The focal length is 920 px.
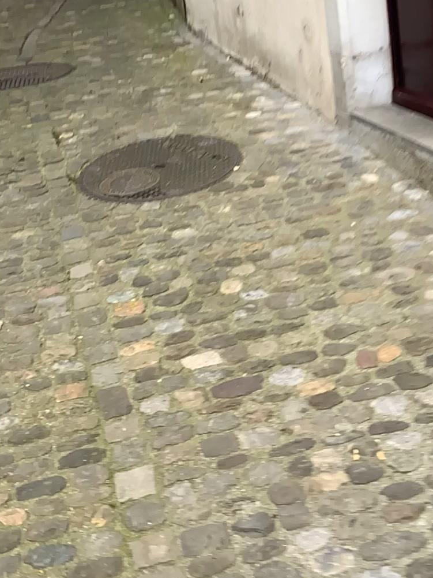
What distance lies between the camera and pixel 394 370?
7.81 ft

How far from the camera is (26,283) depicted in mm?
3072

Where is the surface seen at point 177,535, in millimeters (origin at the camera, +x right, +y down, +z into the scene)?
(-80, 507, 1998)

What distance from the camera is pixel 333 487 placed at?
80.7 inches

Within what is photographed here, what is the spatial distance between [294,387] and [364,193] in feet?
3.81

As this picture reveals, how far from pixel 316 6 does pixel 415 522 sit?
2602 millimetres

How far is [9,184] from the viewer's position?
153 inches

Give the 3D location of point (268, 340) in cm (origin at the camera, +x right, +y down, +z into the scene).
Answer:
(14, 14, 258)

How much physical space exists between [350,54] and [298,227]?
1078 mm

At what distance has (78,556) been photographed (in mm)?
1983

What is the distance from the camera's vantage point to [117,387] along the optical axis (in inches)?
98.0

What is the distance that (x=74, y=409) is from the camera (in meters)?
2.43

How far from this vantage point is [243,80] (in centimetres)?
484

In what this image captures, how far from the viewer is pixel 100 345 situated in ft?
8.81

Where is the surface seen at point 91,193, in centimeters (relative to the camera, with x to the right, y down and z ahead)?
(-50, -38, 368)
